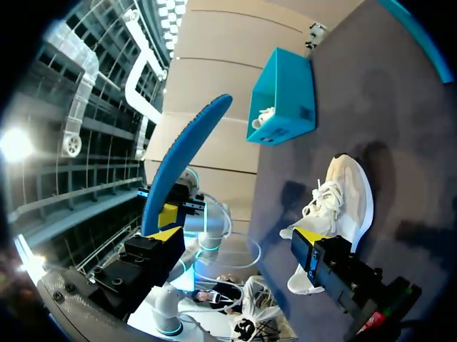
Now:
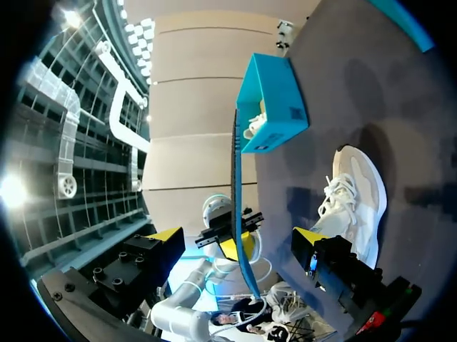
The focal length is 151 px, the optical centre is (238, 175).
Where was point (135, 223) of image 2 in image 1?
[132, 191]
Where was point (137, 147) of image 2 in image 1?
[148, 117]
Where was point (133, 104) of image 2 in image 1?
[152, 74]
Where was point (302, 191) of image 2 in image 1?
[295, 190]
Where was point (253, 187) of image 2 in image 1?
[251, 177]
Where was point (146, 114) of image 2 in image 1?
[163, 86]
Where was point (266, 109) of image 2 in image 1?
[277, 103]
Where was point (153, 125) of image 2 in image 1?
[167, 98]
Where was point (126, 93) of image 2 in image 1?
[147, 63]
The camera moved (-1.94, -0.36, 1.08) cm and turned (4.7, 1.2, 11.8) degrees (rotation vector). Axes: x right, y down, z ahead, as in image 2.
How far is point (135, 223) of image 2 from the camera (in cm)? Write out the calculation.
In image 1: (132, 191)
Lens distortion: too large to triangulate
Depth by eye ≈ 553.7 cm
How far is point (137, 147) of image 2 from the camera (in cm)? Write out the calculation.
In image 1: (148, 117)
Lens distortion: too large to triangulate
Depth by eye ≈ 526.9 cm
